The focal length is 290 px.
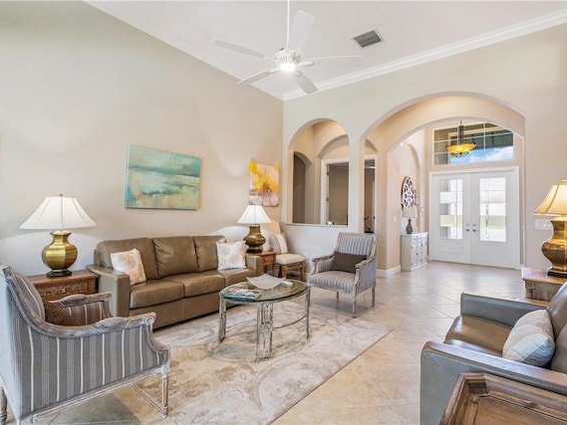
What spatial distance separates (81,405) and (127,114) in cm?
310

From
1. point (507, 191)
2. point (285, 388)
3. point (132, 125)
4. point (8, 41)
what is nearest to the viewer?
point (285, 388)

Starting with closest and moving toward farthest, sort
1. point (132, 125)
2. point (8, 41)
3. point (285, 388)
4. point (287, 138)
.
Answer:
1. point (285, 388)
2. point (8, 41)
3. point (132, 125)
4. point (287, 138)

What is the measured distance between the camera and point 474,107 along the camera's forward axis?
5.26 m

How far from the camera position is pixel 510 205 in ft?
22.9

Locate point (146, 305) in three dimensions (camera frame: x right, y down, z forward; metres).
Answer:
(-1.36, 0.93, 2.97)

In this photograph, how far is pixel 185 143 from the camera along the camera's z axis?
170 inches

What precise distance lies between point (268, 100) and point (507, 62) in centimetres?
371

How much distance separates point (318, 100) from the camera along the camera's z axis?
549cm

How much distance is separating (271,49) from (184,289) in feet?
11.3

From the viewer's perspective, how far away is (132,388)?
212cm

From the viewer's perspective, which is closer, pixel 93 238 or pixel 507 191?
pixel 93 238

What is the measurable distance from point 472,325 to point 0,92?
452cm

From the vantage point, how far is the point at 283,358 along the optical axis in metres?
2.56

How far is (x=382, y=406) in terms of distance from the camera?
1938mm

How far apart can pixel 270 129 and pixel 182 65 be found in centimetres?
195

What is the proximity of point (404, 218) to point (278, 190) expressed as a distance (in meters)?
3.32

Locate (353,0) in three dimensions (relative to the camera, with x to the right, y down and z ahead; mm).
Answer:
(759, -2304, 3182)

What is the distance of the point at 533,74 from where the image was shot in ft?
11.6

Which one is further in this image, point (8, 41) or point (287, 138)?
point (287, 138)

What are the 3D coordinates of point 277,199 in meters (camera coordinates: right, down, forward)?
(-0.12, -0.26, 5.83)

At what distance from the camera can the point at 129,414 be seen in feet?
6.08

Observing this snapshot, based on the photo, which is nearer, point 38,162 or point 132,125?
point 38,162
